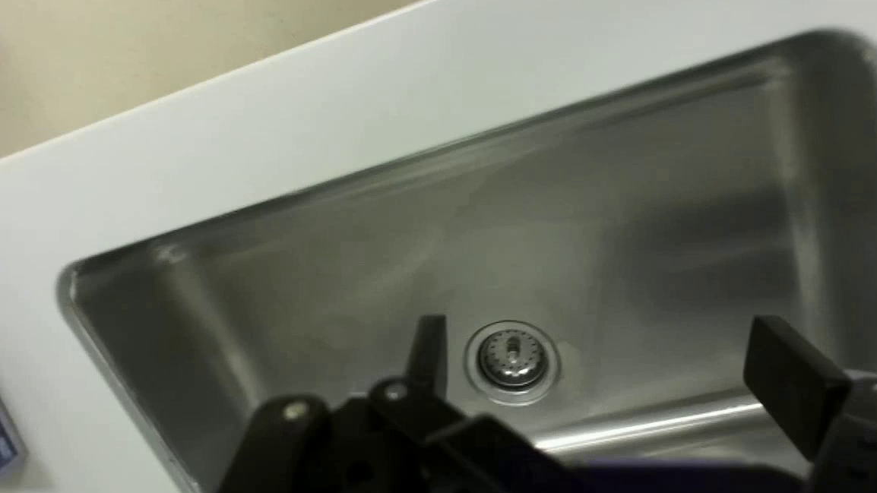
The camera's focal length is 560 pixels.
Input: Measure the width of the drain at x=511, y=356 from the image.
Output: Maybe 11.2 cm.
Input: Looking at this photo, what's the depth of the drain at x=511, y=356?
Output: Roughly 68.0 cm.
